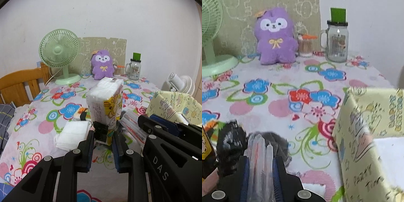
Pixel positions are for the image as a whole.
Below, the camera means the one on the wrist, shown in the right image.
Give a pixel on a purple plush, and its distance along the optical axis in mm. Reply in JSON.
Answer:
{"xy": [275, 36], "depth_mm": 533}

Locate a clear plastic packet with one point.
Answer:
[260, 158]

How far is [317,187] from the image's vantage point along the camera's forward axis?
0.188 m

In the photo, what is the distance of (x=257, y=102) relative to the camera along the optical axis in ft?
1.205

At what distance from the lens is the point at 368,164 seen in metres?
0.136

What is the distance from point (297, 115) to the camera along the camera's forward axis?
1.090 feet

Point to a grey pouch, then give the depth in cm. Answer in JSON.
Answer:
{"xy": [279, 143], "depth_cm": 22.2}

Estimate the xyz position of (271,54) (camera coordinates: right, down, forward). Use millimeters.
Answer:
(-98, -152, 540)

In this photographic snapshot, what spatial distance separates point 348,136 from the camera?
0.640 ft

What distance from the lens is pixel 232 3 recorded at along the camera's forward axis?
549 mm

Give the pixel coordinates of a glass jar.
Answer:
(337, 43)

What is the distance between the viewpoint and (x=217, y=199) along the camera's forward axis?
0.204 ft

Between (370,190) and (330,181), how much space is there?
98 millimetres

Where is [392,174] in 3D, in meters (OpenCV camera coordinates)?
(0.137, 0.099, 0.214)

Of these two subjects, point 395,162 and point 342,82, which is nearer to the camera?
point 395,162

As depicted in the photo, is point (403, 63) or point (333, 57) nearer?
point (333, 57)

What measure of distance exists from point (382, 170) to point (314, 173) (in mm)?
123

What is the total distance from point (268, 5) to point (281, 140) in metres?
0.552

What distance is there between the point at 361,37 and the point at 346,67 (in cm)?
24.1

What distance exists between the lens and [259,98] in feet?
1.263

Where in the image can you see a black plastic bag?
(230, 150)
